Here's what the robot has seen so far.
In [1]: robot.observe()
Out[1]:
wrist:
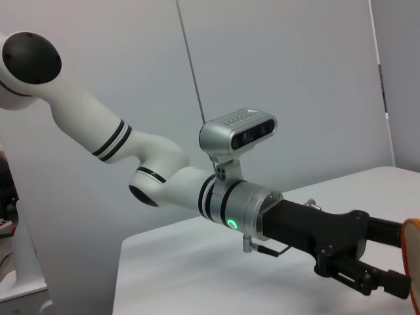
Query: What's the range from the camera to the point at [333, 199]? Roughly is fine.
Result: approximately 80 cm
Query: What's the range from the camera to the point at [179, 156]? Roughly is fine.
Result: approximately 61 cm
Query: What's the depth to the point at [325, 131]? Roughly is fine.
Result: approximately 90 cm
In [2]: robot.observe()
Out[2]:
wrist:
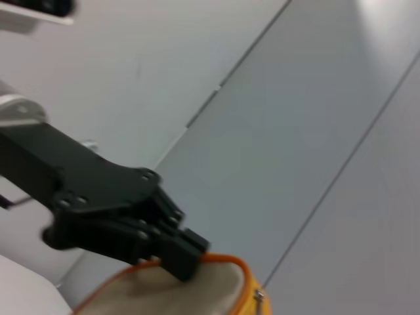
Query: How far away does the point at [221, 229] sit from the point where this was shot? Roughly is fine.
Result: approximately 67 cm
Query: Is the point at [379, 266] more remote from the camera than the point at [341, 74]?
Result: no
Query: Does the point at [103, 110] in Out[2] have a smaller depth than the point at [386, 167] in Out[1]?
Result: yes
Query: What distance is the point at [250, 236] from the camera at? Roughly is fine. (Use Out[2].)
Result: approximately 64 cm
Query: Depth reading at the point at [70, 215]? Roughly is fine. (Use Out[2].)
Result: approximately 19 cm
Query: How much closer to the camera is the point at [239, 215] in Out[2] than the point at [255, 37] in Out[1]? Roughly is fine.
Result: 17 cm
